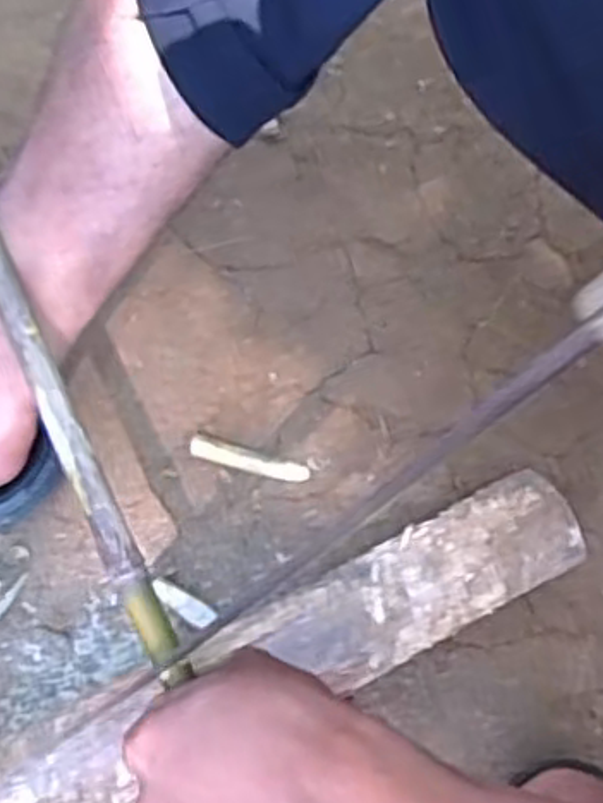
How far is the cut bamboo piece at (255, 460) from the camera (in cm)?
60.6
